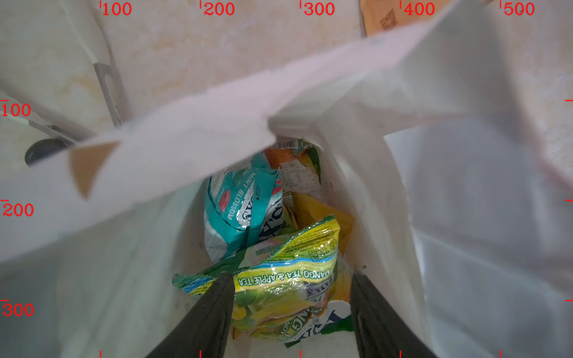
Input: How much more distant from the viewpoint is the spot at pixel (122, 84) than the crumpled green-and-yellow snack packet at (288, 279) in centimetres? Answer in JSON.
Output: {"result_cm": 13.3}
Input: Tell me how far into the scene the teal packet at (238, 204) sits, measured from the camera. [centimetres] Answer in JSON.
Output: {"result_cm": 15.6}
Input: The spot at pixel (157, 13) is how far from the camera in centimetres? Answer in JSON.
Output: {"result_cm": 27.4}
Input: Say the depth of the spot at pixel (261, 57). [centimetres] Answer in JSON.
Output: {"result_cm": 28.3}
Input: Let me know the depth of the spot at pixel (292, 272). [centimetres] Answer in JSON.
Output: {"result_cm": 14.2}
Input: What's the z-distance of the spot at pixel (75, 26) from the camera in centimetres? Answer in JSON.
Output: {"result_cm": 24.3}
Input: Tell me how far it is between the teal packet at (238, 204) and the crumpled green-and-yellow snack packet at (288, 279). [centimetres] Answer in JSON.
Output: {"result_cm": 6.3}
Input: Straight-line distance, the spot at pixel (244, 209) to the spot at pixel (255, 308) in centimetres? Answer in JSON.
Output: {"result_cm": 7.1}
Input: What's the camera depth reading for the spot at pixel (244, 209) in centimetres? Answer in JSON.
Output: {"result_cm": 15.6}
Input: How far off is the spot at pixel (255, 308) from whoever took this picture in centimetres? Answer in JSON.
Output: {"result_cm": 15.3}
